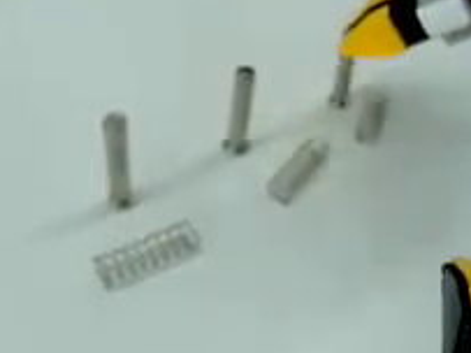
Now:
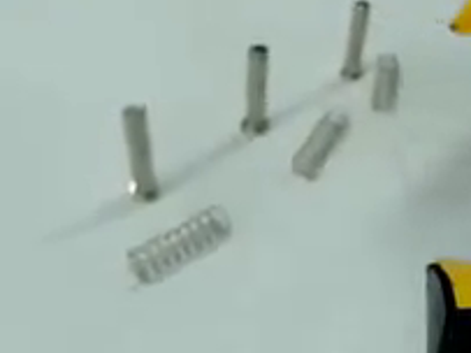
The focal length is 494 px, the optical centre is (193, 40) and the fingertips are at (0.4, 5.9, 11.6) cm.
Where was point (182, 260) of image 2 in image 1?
[148, 270]
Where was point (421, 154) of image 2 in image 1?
[398, 187]
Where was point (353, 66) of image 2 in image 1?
[341, 94]
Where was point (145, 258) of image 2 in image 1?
[110, 266]
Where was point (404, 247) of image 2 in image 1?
[378, 276]
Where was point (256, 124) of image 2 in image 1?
[237, 144]
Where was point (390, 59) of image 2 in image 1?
[378, 91]
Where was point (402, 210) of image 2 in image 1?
[376, 240]
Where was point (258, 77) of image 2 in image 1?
[243, 99]
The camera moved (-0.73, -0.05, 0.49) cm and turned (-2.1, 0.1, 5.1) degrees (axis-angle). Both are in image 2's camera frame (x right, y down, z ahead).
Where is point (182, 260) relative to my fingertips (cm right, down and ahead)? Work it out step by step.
Match in image 1: (148, 270)
Lens distortion: large, but it has little effect on this depth
Corrected for the turn = (148, 270) rotated by (2.1, -0.1, -5.1) degrees = (167, 251)
Disparity in x = 167 - 182 = -15 px
Pixels from centre = 167 - 193 = -26 px
Depth = (focal length × move right - pixels from centre × move ahead) / disparity = (494 × (-0.73) - (-26) × 0.49) / (-15) = (-360.62 - (-12.74)) / (-15) = -347.88 / (-15) = 23.2 cm
Right of the camera ≈ -0.6 cm
Down from the camera ≈ 11.1 cm
Offset = (right, down, depth) - fingertips = (-0.6, 11.1, 23.2) - (0.4, 5.9, 11.6) = (-1.0, 5.2, 11.6) cm
Would closing now pinch that exact spot? no
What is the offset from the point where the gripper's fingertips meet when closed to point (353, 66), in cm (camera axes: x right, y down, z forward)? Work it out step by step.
Match in image 1: (341, 94)
Lens distortion: too large to triangulate
Depth by eye ≈ 33.9 cm
Right of the camera ≈ 11.5 cm
Down from the camera ≈ 1.8 cm
Offset = (right, down, depth) - fingertips = (11.5, 1.8, 33.9) - (0.4, 5.9, 11.6) = (11.1, -4.1, 22.3) cm
Would closing now pinch that exact spot? no
